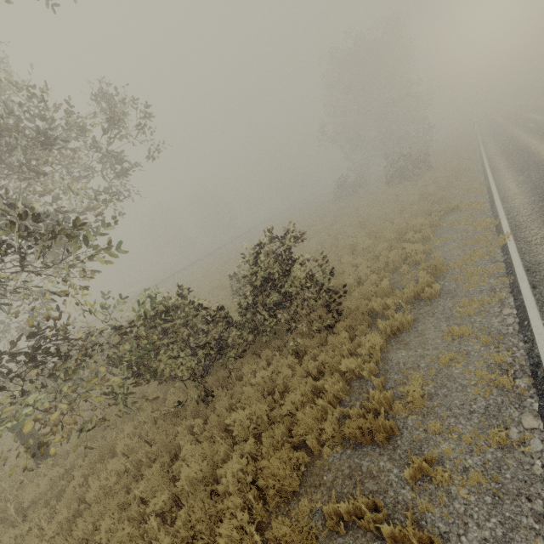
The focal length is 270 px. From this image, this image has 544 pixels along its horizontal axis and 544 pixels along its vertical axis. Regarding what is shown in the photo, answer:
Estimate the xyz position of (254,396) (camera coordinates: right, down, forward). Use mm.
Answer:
(-451, 3223, 7039)

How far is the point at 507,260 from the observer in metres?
7.85

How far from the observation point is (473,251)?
9.37 metres

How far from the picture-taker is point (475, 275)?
25.9 feet

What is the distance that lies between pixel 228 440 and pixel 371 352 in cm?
403

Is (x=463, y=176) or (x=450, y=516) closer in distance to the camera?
(x=450, y=516)

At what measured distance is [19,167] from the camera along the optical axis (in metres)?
6.82

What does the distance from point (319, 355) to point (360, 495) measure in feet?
12.6

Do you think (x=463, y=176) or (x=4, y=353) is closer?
(x=4, y=353)

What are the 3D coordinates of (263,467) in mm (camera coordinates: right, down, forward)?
(-168, 3676, 5125)

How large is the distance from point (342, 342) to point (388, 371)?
5.62ft

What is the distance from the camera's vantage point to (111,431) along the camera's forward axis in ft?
30.1

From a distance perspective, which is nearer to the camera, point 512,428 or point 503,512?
point 503,512

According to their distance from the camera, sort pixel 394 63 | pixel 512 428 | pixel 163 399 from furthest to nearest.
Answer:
1. pixel 394 63
2. pixel 163 399
3. pixel 512 428

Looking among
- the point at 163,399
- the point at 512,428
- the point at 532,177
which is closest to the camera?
the point at 512,428

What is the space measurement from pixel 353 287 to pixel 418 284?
2.70 metres

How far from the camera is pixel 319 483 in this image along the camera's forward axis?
15.3 feet

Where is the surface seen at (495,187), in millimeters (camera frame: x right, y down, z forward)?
(11380, -4297, 13820)

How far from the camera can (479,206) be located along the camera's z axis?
40.7ft

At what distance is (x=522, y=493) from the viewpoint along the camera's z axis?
11.2ft

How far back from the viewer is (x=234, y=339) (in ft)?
28.0
